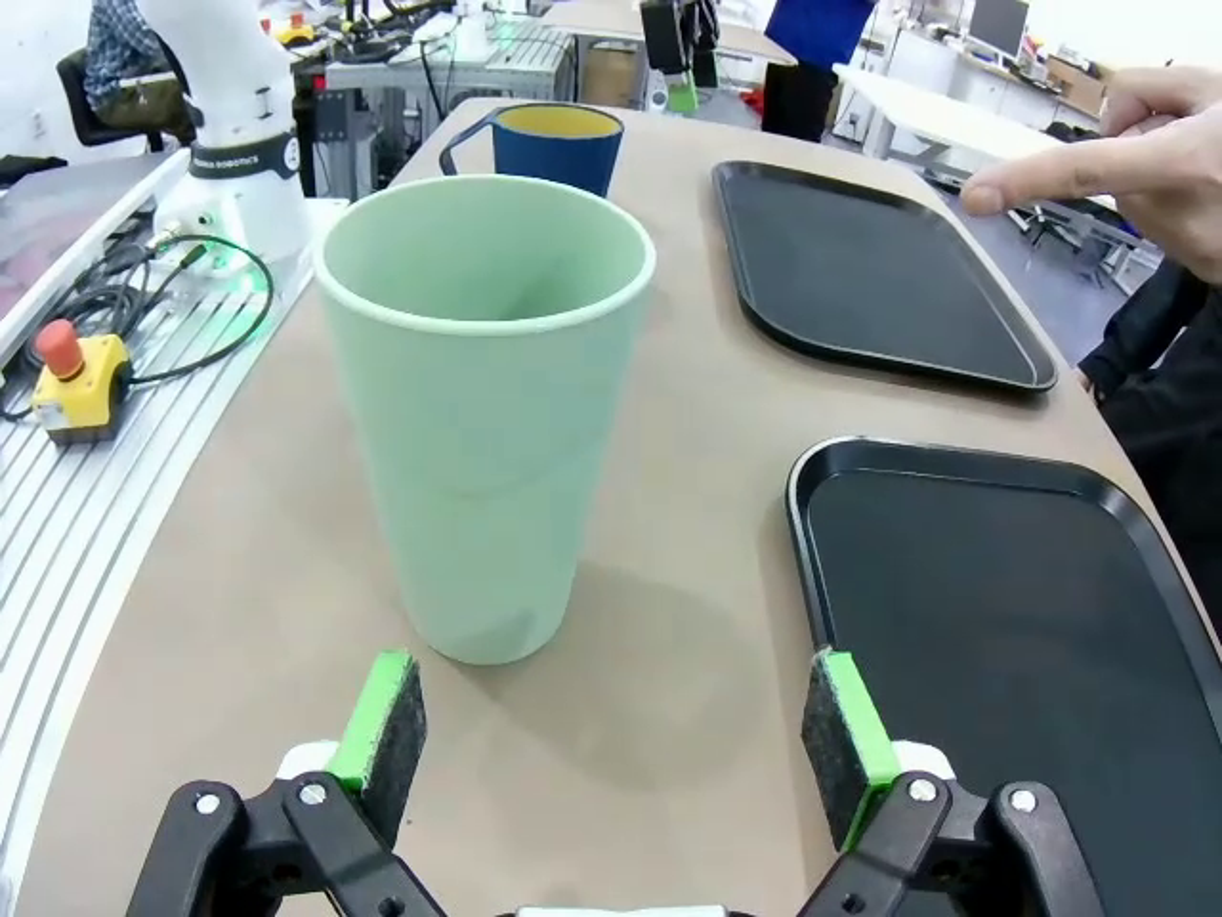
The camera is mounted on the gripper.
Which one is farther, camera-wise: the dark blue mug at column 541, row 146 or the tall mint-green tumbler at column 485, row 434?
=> The dark blue mug.
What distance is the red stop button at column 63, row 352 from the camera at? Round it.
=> 17 inches.
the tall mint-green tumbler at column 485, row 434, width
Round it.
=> 3 inches.
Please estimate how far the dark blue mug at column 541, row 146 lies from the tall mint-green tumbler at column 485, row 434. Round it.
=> 10 inches.
